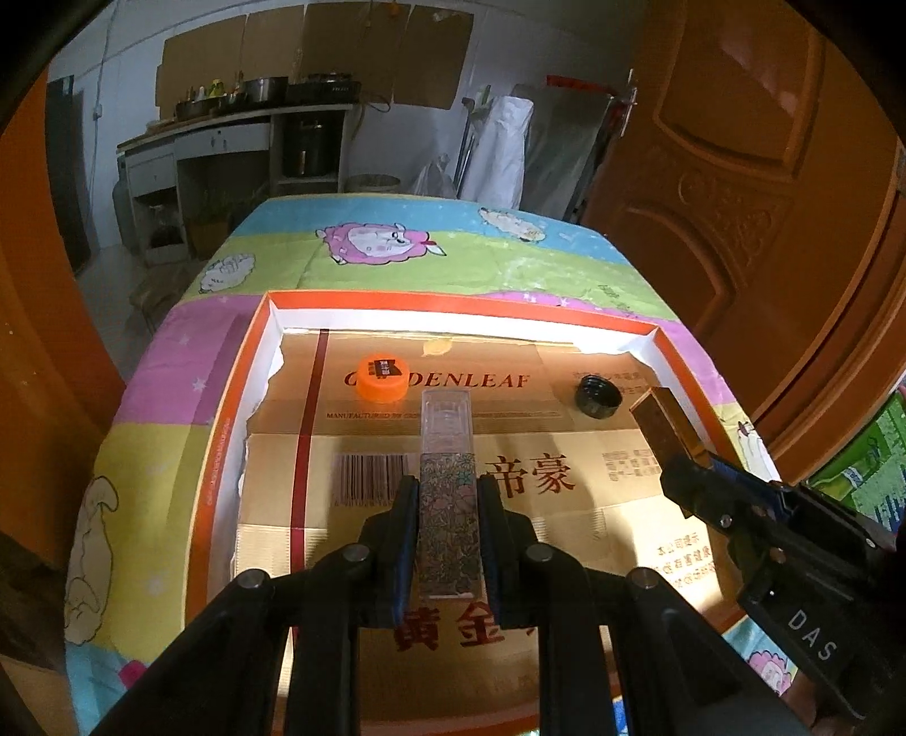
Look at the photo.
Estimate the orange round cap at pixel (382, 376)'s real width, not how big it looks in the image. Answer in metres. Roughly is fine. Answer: 0.03 meters
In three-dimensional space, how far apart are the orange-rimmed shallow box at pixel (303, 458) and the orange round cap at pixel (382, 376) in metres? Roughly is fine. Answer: 0.06 meters
